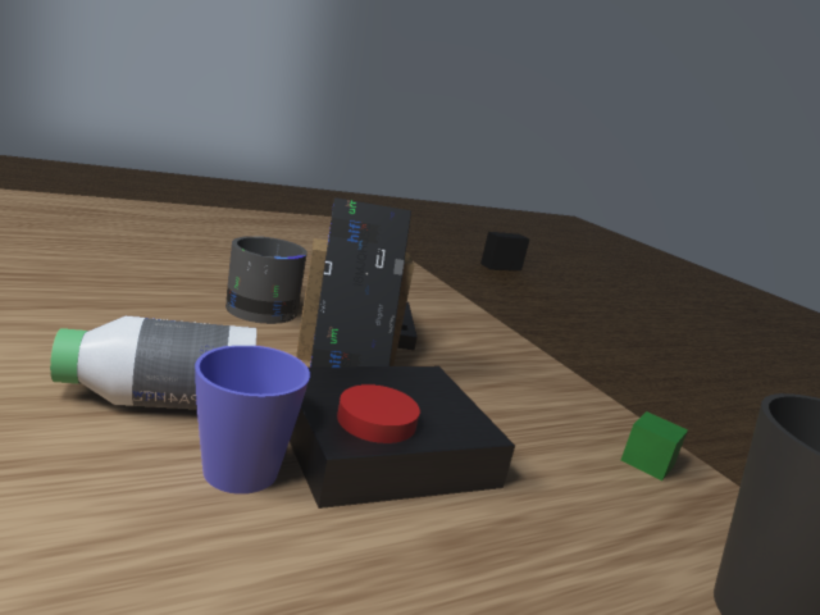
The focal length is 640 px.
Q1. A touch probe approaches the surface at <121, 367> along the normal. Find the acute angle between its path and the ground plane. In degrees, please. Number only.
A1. 18

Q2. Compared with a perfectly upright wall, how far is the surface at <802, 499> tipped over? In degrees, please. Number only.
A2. 7

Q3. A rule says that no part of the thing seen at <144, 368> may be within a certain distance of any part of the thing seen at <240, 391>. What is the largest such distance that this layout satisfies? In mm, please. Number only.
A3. 18

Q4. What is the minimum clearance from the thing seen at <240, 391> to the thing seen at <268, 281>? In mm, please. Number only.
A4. 174

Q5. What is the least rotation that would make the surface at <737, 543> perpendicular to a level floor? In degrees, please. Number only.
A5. 7

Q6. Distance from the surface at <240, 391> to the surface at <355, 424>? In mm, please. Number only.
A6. 65

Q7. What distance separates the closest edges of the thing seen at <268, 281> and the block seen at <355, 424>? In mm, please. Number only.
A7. 133

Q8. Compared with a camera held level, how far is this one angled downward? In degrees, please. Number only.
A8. 19

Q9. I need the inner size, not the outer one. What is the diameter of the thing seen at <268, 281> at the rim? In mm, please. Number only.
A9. 53

